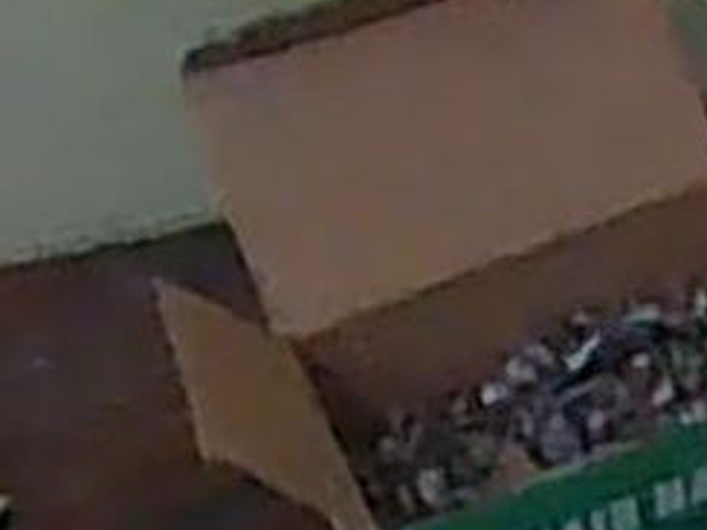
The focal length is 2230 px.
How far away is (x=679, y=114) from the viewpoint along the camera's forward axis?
552 millimetres

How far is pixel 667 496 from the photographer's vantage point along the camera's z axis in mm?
503

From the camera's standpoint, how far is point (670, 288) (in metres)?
0.554

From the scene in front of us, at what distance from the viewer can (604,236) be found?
0.552 m

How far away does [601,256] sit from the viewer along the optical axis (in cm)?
55.4

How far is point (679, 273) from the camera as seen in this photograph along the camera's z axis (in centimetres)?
55.5

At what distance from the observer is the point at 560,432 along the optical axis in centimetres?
53.6
